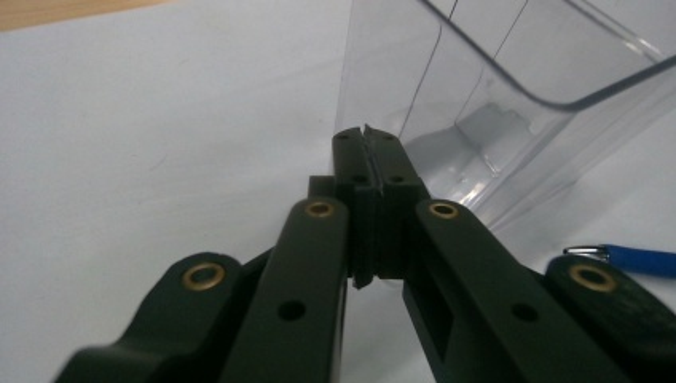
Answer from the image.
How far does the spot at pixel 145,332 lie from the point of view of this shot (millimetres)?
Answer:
51mm.
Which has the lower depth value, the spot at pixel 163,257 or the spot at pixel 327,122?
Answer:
The spot at pixel 163,257.
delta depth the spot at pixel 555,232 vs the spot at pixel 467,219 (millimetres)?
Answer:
85mm.
